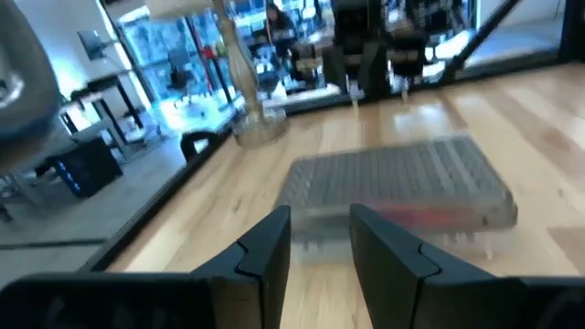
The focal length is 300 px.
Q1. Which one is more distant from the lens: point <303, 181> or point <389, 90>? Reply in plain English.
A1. Point <389, 90> is more distant.

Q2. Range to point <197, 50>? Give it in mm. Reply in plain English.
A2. Maybe 4429 mm.

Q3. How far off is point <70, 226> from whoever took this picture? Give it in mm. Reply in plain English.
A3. About 2457 mm.

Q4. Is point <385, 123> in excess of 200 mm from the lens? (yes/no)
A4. Yes.

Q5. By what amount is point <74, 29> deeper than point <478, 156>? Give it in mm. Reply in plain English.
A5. 3661 mm behind.

